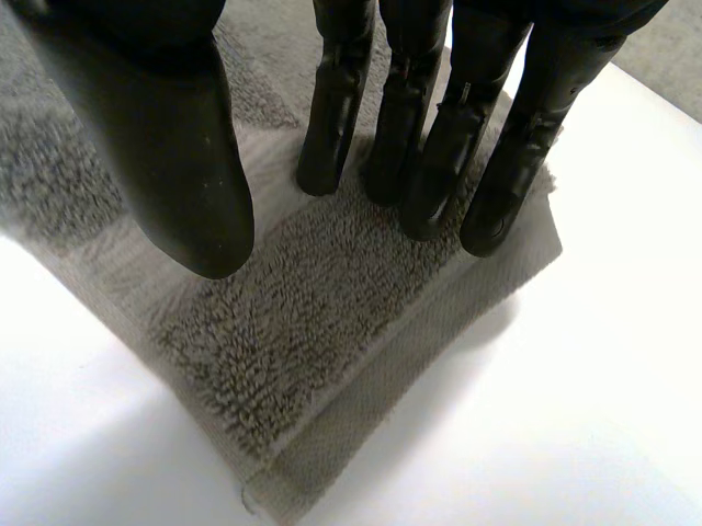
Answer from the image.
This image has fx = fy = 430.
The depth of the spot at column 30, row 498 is 0.107 m.
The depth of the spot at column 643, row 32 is 0.541 m.
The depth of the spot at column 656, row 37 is 0.534 m.
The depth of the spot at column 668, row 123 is 0.486 m.
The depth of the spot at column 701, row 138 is 0.487 m.
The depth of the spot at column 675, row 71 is 0.534 m.
